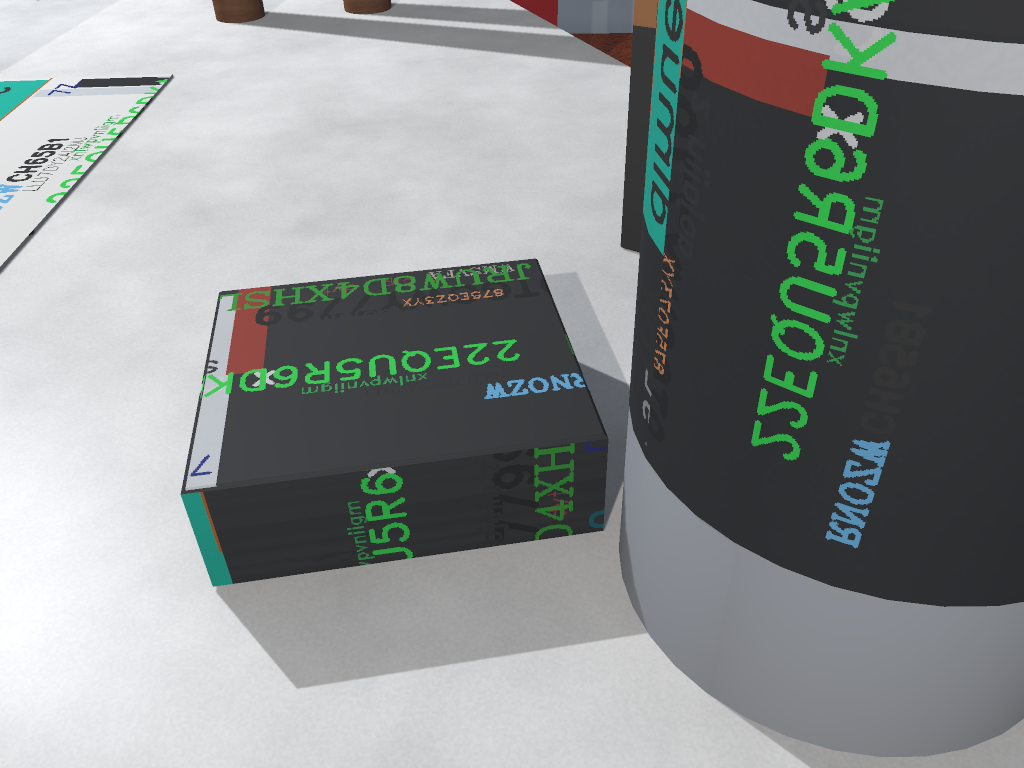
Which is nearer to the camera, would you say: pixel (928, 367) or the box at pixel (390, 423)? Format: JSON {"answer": "pixel (928, 367)"}
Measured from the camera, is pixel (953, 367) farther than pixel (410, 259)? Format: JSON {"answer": false}
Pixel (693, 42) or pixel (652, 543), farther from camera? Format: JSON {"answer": "pixel (652, 543)"}
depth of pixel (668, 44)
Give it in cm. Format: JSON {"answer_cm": 11.5}
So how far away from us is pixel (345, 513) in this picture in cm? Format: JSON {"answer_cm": 17.5}
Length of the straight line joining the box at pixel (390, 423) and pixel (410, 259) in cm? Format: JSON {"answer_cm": 12.4}
